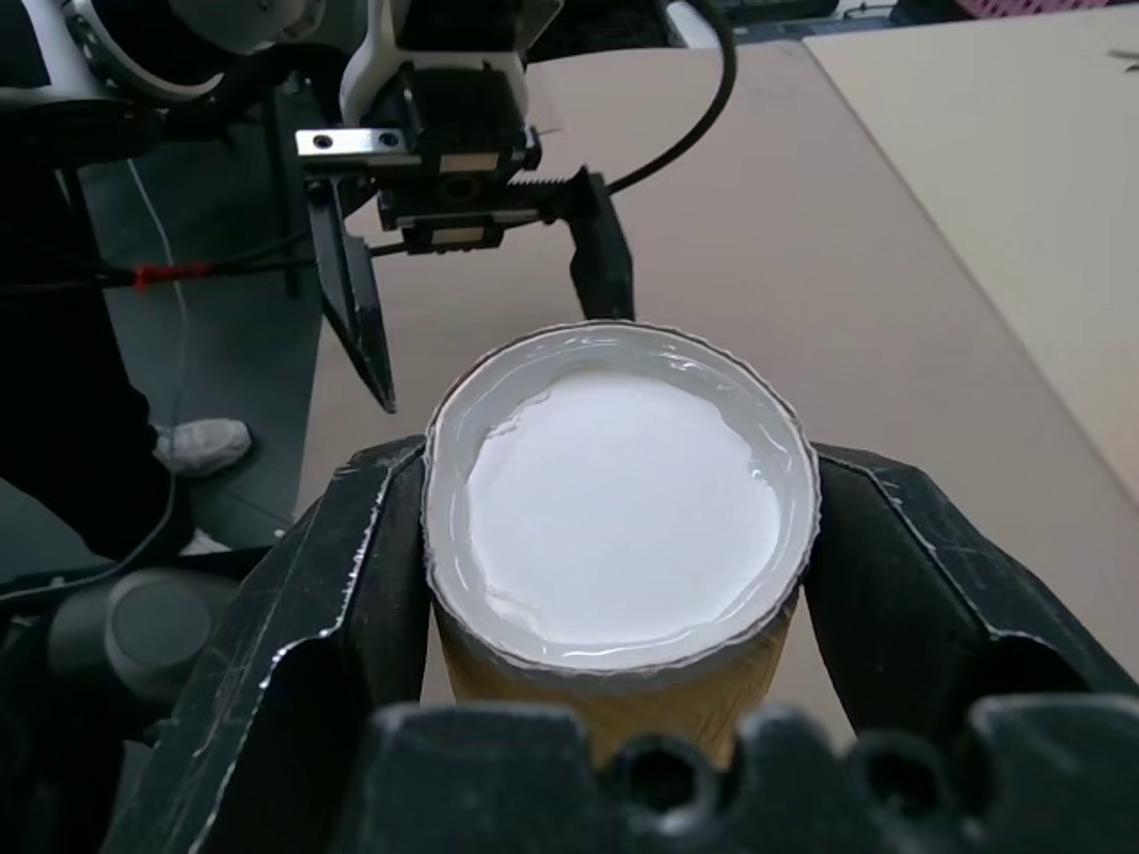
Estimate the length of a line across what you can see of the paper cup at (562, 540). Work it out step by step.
Real size ≈ 4.7 cm
Edges: (425, 539), (810, 544)
Size in the image = √((810 - 425)² + (544 - 539)²) = 385 px
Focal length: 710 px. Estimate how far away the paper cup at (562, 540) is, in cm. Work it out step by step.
Distance from the camera = focal length × real size / size in the image = 710 × 4.7 / 385 = 8.7 cm
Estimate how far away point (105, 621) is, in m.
0.406
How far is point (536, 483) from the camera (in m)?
0.095
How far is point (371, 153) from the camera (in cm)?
21.2
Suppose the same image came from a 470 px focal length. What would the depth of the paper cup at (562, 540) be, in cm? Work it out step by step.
Distance from the camera = focal length × real size / size in the image = 470 × 4.7 / 385 = 5.7 cm
